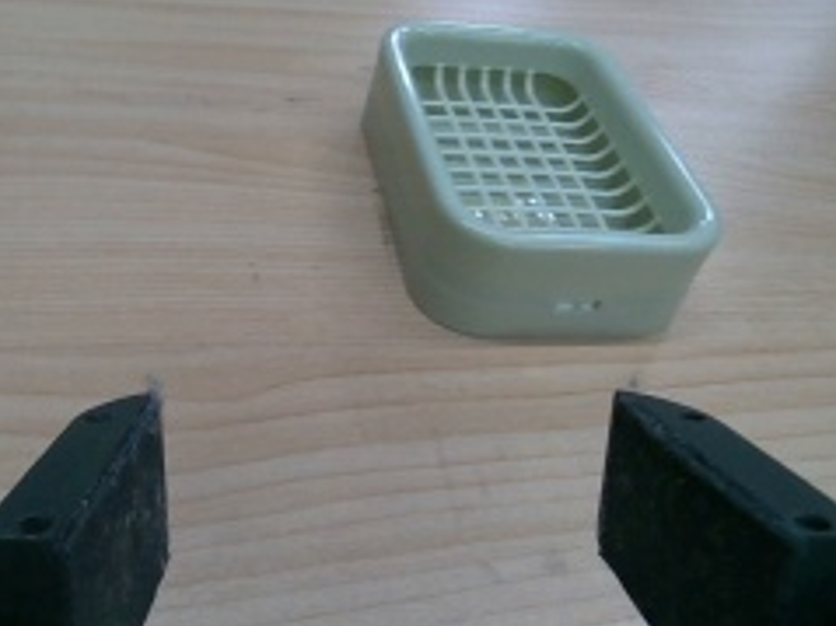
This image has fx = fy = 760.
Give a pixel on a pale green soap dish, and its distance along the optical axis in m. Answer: 536,173, 0.246 m
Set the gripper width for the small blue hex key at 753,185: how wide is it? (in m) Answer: No small blue hex key visible
